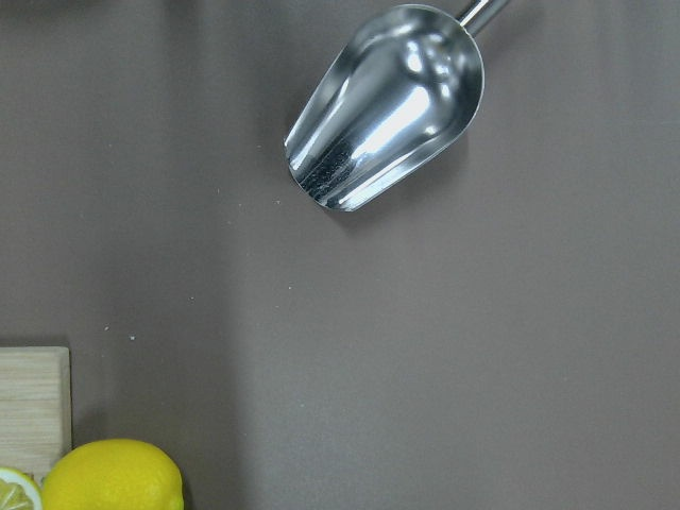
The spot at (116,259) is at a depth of 35 centimeters.
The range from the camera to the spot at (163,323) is 36 centimeters.
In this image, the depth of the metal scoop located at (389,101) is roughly 34 centimeters.
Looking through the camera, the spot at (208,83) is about 35 centimeters away.
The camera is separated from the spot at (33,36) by 35 centimeters.
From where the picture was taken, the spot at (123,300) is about 35 centimeters away.
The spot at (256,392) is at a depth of 36 centimeters.
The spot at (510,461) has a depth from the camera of 37 centimeters.
